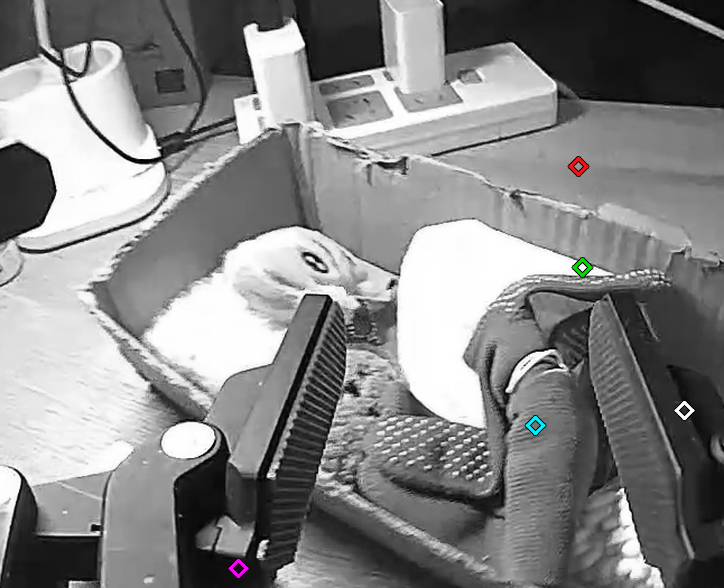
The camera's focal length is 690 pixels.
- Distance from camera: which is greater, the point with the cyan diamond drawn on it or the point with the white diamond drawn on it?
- the point with the cyan diamond drawn on it
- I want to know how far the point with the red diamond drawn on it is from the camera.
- 14.5 inches
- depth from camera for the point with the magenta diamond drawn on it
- 3.0 inches
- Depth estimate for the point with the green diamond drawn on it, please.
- 9.4 inches
